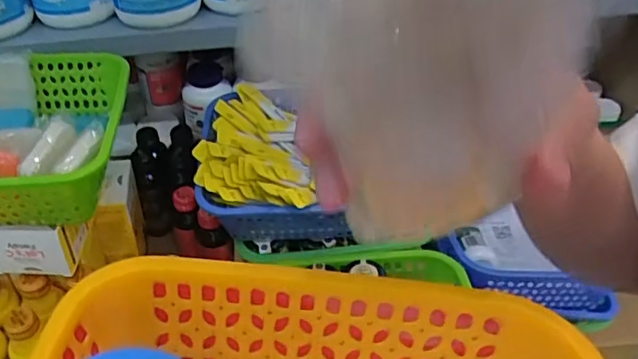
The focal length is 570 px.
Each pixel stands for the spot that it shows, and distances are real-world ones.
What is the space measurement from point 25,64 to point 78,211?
18.0 cm

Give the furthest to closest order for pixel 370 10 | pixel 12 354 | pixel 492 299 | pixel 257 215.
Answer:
pixel 370 10 → pixel 257 215 → pixel 12 354 → pixel 492 299

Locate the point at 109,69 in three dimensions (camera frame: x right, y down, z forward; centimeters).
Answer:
(-21.1, -11.1, 55.1)

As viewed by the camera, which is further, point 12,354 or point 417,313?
point 12,354

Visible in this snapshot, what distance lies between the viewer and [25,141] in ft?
1.487

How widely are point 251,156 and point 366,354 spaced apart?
35.0cm

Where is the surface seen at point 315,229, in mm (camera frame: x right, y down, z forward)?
(-5, 54, 629)

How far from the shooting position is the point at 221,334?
0.268 metres

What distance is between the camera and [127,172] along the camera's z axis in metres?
0.618

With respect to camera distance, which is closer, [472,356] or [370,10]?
[472,356]

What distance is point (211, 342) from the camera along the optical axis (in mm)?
271

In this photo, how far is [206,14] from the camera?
65.9 centimetres

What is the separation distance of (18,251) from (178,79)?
0.405 meters

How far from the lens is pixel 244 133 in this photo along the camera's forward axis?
1.982 ft

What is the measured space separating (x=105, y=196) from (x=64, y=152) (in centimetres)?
15.7

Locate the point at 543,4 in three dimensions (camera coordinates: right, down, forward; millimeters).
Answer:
(279, -219, 751)

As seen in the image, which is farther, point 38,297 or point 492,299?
point 38,297

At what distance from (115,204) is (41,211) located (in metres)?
0.130

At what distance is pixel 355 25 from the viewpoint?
0.725 m

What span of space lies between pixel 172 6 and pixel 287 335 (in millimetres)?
468

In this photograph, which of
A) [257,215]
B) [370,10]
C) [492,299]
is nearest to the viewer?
[492,299]

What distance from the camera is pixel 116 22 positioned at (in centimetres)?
63.9

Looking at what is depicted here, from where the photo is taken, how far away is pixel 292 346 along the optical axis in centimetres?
27.1
